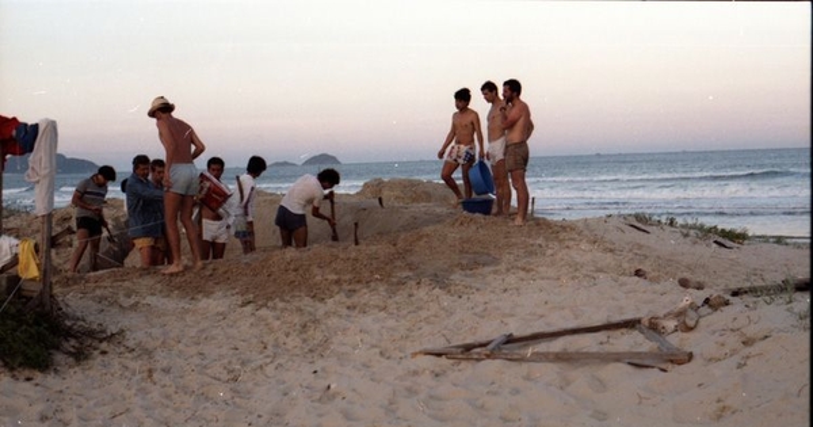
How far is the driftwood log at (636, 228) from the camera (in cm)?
1167.2
